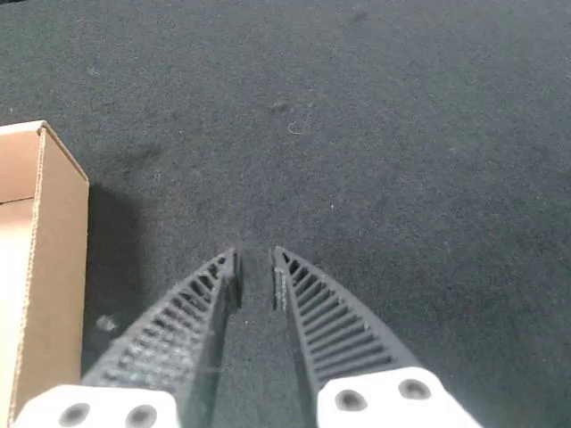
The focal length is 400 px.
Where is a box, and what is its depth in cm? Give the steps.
Location: (45, 186)
Endpoints: (44, 121), (44, 390)
Apparent size = 390 - 121 = 269 px
Actual size ≈ 12.1 cm
Distance from the camera = focal length × actual size / apparent size = 400 × 12.1 / 269 = 18.0 cm
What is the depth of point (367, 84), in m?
0.270
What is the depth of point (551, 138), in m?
0.237
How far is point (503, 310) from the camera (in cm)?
18.8
